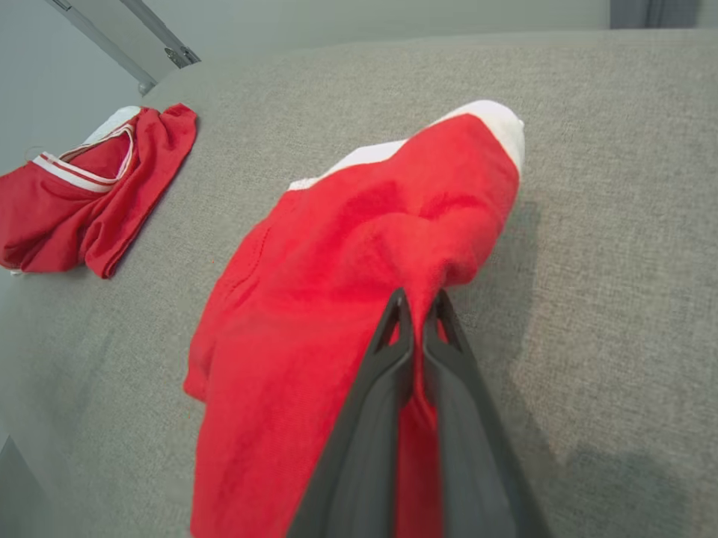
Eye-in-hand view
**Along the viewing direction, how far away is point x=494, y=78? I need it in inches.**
8.5 in

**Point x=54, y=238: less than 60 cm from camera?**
yes

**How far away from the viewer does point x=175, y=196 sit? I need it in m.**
0.325 m

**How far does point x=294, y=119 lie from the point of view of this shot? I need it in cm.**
29.4 cm

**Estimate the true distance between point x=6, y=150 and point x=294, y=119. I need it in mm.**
678 mm

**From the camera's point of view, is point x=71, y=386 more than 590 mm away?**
no

